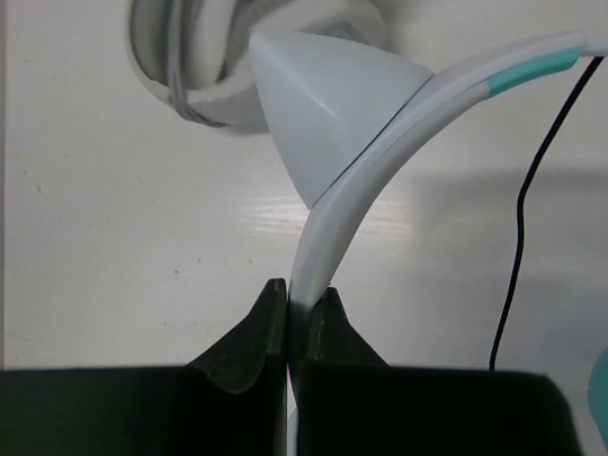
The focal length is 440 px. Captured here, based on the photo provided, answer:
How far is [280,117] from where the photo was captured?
127 millimetres

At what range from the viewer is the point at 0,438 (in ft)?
0.113

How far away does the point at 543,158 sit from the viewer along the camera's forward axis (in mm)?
315

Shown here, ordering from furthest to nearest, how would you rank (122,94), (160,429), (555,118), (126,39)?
(122,94)
(126,39)
(555,118)
(160,429)

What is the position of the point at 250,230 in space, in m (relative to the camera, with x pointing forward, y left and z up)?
(0.389, 0.046, -0.002)

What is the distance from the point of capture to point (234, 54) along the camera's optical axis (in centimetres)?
31.2

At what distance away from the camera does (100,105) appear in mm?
442

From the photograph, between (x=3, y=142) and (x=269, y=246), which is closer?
(x=269, y=246)

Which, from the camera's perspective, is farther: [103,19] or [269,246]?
[103,19]

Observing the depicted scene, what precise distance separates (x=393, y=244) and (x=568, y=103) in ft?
0.528

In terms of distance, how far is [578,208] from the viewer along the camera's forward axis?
0.307 m

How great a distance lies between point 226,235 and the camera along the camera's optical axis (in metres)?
0.396

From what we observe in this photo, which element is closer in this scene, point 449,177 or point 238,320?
point 449,177

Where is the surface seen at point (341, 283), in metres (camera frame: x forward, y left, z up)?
(0.361, -0.031, -0.045)

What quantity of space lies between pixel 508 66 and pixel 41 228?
1.581 ft

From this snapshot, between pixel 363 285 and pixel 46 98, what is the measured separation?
1.228 feet

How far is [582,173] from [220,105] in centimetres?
26.5

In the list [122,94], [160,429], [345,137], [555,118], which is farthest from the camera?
[122,94]

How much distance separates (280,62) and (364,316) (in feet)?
0.873

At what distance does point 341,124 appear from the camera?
11.4cm

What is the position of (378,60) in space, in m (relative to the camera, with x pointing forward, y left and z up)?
(0.120, -0.020, 0.045)

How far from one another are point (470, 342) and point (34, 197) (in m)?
0.444

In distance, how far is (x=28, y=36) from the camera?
47.3cm
